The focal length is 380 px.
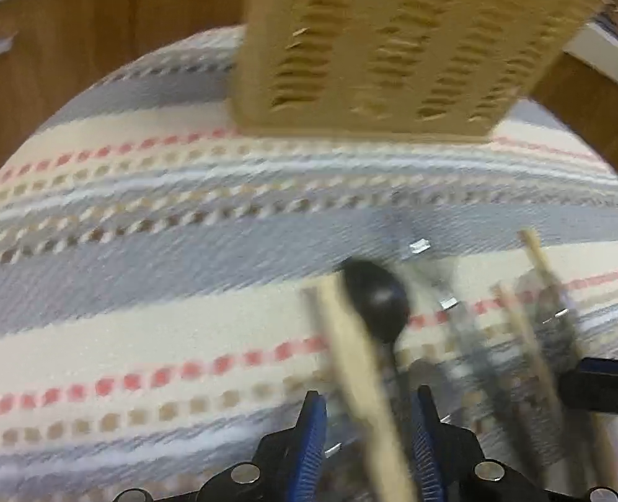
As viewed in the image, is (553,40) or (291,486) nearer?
(291,486)

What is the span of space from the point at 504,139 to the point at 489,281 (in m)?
0.141

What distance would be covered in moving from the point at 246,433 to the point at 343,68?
17.2 cm

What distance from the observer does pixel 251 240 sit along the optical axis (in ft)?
0.573

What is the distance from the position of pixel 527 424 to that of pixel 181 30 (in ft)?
1.220

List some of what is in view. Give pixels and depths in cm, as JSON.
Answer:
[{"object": "basket", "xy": [403, 21], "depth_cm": 15.4}, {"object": "striped cloth", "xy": [124, 294], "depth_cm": 15.1}, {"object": "pale chopstick", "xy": [372, 387], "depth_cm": 15.0}]

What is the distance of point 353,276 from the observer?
0.165m

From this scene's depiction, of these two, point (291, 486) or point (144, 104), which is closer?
point (291, 486)

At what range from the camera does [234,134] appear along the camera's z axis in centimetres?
20.6

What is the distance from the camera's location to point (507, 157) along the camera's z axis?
0.253m

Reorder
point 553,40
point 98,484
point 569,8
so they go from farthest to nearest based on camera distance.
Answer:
point 553,40, point 569,8, point 98,484

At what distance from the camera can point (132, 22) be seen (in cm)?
24.9

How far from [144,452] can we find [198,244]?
0.092 m

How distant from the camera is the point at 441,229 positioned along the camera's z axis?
0.662ft

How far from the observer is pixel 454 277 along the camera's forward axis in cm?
18.8

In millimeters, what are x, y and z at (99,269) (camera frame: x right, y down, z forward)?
(-95, 5, 154)

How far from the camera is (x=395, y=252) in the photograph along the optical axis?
0.187 metres

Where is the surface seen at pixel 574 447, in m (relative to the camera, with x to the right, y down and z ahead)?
(0.143, 0.105, 0.150)
